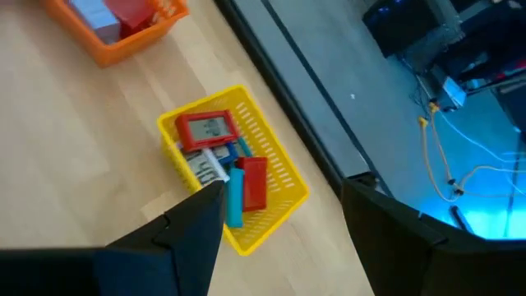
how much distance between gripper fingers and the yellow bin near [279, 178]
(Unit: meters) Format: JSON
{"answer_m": 0.218}

